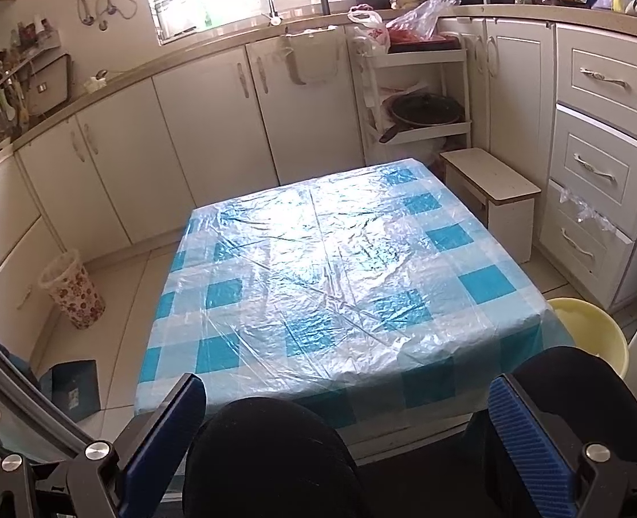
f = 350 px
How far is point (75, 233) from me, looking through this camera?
Estimated at 137.5 cm.
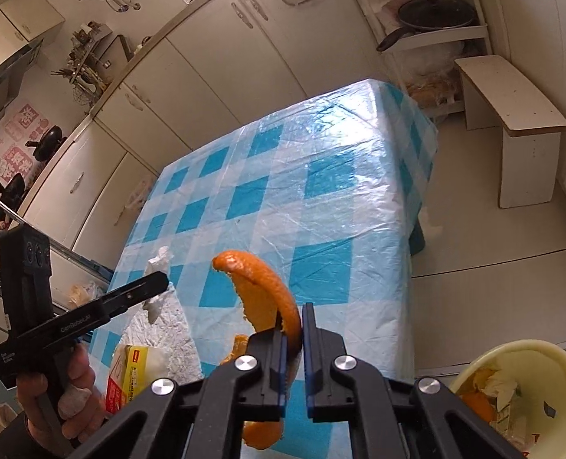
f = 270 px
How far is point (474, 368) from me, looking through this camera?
Estimated at 21.7 cm.
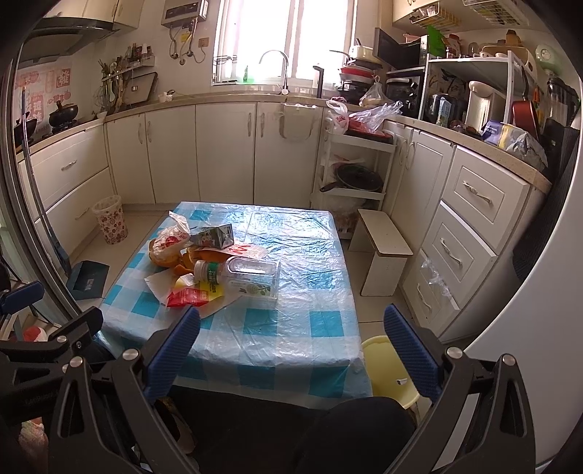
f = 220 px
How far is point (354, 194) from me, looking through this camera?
Estimated at 113.5 cm.
